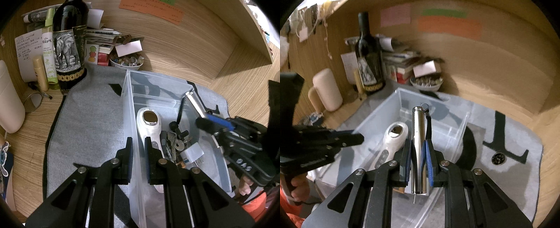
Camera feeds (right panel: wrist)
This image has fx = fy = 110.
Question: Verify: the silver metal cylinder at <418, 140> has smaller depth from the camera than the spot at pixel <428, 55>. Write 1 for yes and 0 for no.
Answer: 1

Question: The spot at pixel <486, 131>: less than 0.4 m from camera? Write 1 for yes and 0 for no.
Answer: 1

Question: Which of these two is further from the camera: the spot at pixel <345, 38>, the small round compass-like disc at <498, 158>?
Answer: spot at pixel <345, 38>

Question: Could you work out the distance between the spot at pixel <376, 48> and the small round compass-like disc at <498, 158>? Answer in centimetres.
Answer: 40.9

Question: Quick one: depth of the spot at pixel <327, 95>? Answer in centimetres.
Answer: 26.7

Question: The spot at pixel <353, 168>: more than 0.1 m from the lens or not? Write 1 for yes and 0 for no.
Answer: 1

